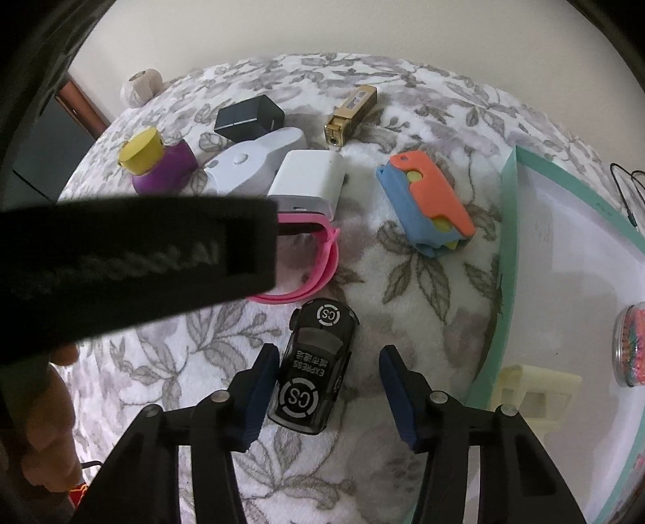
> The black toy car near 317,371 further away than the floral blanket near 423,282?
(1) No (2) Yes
(1) No
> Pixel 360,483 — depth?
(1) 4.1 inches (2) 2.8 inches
(1) 4.1 inches
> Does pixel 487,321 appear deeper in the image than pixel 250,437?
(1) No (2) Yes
(2) Yes
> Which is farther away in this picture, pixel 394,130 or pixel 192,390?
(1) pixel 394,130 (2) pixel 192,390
(1) pixel 394,130
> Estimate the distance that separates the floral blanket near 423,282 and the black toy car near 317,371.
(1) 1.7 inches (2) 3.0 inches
(2) 3.0 inches
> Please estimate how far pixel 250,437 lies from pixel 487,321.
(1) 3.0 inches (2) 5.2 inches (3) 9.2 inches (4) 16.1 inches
(2) 5.2 inches
